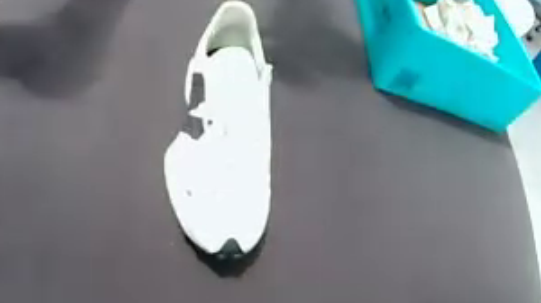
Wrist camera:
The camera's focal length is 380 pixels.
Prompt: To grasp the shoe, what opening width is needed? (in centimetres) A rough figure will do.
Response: Somewhere near 10 cm.

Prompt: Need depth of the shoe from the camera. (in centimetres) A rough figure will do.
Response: Depth: 36 cm.

